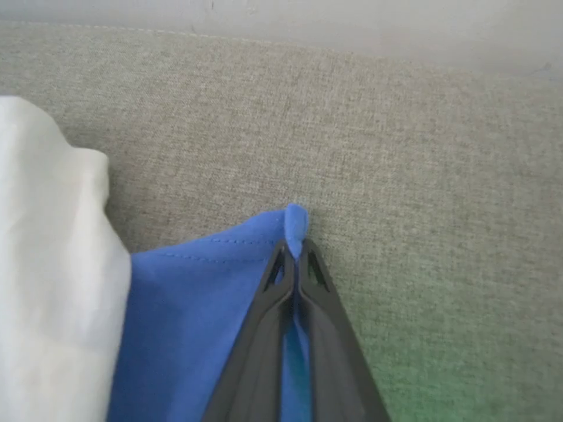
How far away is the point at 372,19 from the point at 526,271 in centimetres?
18.5

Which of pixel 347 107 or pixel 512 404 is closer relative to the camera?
pixel 512 404

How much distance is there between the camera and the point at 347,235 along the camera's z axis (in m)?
0.11

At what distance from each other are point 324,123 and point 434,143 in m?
0.05

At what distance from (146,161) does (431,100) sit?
0.14 meters

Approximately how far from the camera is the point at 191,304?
0.10 m

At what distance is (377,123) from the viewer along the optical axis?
0.13 m

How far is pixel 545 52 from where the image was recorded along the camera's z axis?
0.599 ft

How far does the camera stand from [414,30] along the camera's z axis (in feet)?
0.64

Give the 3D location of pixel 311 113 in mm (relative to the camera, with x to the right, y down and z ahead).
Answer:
(14, -48, 140)

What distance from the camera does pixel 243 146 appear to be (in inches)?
5.29

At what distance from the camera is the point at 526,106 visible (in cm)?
13.1

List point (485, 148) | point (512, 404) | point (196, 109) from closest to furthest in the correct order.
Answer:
point (512, 404)
point (485, 148)
point (196, 109)

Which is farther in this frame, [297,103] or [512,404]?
[297,103]

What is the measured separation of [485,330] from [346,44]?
8.37 inches

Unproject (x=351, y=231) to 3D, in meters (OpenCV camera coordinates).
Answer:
(0.027, 0.008, 0.111)

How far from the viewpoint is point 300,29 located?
216mm

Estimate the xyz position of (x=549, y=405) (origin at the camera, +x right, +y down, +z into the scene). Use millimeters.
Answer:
(85, 62, 83)

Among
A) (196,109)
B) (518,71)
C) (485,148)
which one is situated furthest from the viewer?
(518,71)

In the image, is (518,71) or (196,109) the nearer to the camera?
(196,109)

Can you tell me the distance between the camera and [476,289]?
0.316ft

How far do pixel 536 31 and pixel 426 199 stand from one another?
165 millimetres

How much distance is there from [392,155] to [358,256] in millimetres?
50
